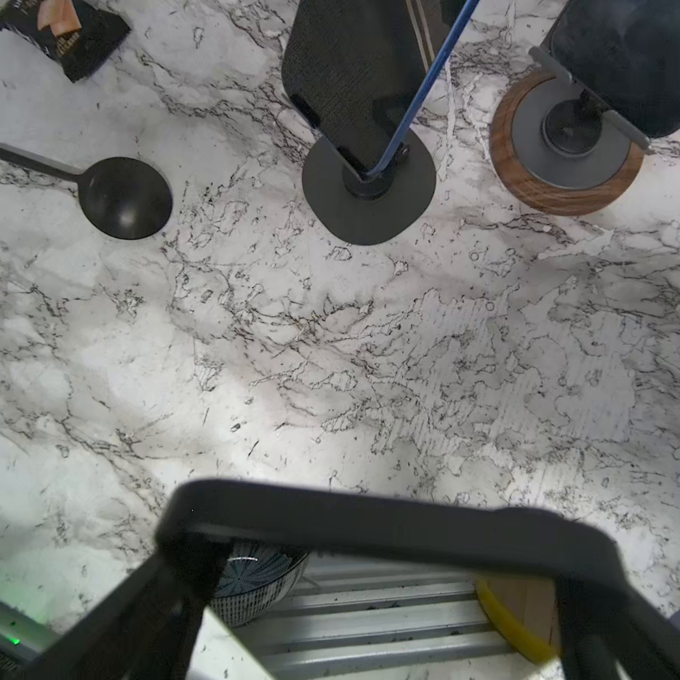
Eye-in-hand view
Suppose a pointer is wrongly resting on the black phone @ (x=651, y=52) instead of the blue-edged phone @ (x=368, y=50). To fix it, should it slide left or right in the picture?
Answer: left
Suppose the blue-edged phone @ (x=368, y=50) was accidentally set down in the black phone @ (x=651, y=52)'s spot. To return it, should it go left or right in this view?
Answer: left
